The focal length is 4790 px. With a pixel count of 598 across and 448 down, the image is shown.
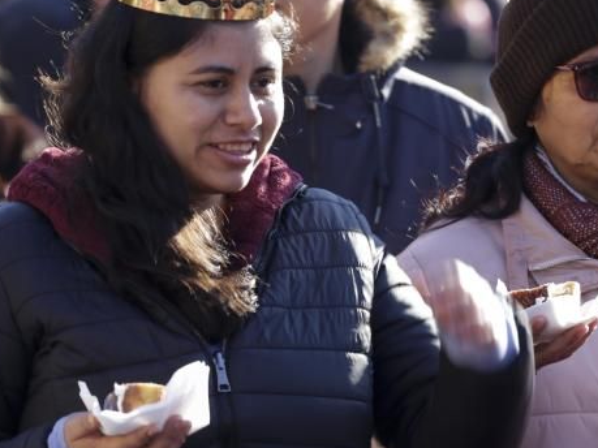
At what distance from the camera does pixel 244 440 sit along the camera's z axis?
6.99 metres

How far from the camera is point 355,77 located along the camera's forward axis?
962cm

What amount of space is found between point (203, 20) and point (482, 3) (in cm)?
2139

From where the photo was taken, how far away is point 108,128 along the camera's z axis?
734 cm

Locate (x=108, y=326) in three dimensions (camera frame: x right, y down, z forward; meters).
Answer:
(-0.28, 0.15, 7.06)

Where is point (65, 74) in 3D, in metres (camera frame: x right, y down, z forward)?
(-0.37, -0.24, 7.66)

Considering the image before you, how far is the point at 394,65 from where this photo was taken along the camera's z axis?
978 centimetres

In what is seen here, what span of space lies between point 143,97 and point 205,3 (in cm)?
18

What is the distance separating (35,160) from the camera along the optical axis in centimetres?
753

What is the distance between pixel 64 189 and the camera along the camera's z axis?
7322 millimetres

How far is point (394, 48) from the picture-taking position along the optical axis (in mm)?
9777

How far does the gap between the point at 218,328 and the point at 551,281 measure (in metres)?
0.88

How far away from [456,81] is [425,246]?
17432mm

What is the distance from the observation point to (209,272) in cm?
710

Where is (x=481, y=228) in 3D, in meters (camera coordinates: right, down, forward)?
(0.30, 0.01, 7.93)

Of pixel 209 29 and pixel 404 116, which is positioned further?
pixel 404 116

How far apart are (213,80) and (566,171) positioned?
2.81 feet

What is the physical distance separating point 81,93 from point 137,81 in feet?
0.30

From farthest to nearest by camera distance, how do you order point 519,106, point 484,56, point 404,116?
point 484,56 > point 404,116 > point 519,106

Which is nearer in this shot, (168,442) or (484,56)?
(168,442)

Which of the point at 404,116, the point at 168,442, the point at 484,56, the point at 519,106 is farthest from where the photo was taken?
the point at 484,56

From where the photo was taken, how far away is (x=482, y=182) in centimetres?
803

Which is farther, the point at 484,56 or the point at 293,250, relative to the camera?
the point at 484,56
